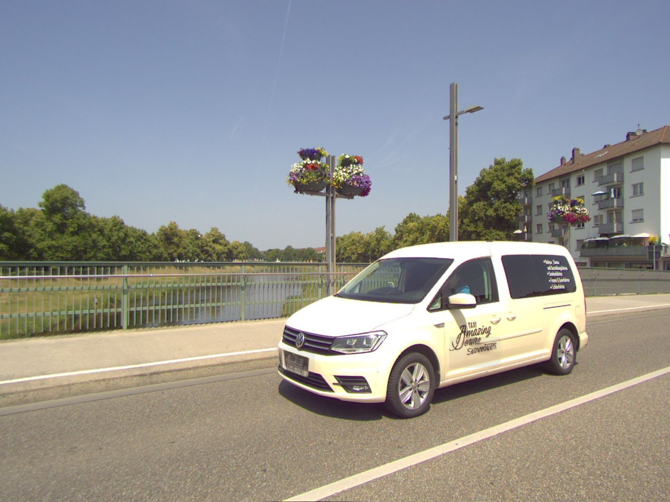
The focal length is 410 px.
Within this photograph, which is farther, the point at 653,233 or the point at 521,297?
the point at 653,233

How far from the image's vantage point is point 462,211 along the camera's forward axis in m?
71.2

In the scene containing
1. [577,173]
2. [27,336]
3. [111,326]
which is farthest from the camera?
[577,173]

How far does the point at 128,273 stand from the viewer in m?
7.72

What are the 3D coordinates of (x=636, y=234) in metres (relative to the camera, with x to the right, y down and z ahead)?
(34.00, -1.73, 48.49)

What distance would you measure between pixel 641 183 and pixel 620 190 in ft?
9.65

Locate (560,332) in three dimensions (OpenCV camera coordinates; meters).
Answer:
(3.14, 1.09, 5.91)

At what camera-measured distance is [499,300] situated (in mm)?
5084

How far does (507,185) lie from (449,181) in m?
56.5

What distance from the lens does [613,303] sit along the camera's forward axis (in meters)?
14.6

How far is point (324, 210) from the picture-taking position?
1074 centimetres

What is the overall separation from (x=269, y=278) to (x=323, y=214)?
89.8 inches

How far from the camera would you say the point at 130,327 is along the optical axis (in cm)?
793

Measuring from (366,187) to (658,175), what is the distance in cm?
4871

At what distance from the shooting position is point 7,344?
123 feet

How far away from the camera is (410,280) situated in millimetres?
5380

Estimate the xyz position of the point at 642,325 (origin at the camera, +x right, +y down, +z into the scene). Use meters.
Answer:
(7.63, 1.78, 10.66)

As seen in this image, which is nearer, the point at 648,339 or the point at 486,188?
the point at 648,339

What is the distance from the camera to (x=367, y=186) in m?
11.0

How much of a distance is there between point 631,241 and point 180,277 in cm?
5275

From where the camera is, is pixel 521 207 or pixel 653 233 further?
pixel 521 207

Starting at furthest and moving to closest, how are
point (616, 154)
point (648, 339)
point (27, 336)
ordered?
point (616, 154), point (27, 336), point (648, 339)

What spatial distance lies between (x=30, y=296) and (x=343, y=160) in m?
7.49
